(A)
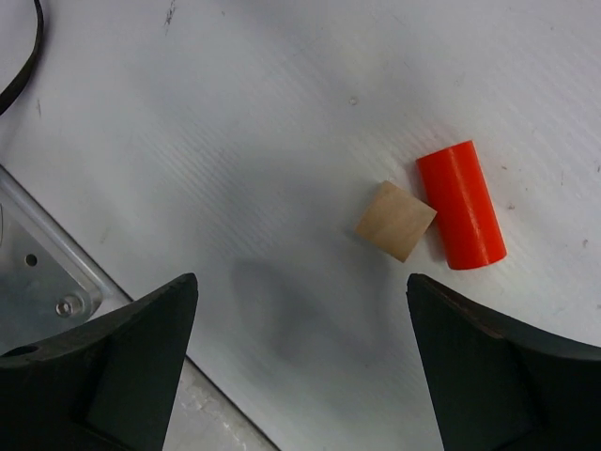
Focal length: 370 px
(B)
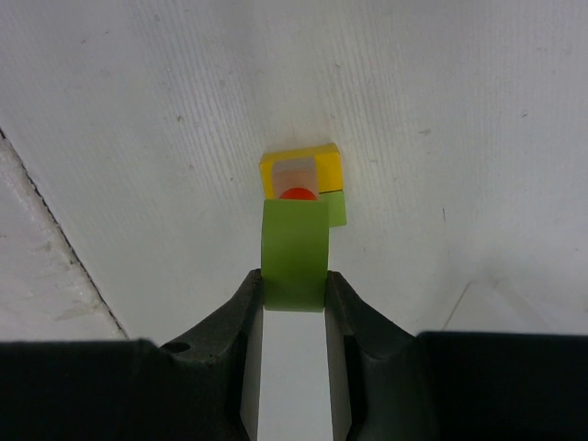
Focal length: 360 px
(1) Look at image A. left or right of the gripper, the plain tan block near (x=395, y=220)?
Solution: Right.
